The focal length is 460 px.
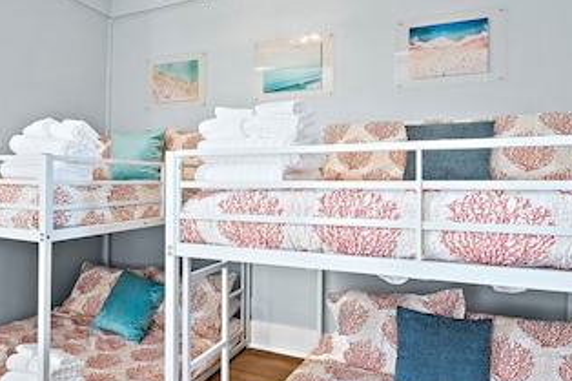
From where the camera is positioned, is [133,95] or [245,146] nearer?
[245,146]

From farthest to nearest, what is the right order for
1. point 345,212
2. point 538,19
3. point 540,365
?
1. point 538,19
2. point 540,365
3. point 345,212

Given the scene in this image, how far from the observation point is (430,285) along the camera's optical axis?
2933 millimetres

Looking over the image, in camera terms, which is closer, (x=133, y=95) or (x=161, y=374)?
(x=161, y=374)

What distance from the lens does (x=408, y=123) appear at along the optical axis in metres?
2.74

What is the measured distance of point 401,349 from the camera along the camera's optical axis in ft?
7.64

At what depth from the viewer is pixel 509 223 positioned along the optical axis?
116 centimetres

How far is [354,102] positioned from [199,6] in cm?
141

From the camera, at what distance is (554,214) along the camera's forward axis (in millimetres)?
1128

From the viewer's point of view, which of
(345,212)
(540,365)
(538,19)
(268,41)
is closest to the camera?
(345,212)

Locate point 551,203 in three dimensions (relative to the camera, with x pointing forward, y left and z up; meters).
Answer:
(1.13, -0.57, -0.03)

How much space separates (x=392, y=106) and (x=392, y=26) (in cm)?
49

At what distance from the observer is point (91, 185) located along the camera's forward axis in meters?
1.84

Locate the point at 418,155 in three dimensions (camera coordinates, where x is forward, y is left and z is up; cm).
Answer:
(118, -31, 9)

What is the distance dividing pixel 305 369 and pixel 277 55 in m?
2.01

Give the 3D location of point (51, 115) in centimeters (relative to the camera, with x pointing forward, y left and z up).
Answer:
(314, 173, 55)

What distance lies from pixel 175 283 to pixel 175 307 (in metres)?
0.09

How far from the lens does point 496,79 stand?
280cm

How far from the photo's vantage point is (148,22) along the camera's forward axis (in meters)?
3.58

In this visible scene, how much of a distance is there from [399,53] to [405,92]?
24cm

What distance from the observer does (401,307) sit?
2.48 metres

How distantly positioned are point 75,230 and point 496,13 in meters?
2.53

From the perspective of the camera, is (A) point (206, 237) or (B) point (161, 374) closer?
(A) point (206, 237)
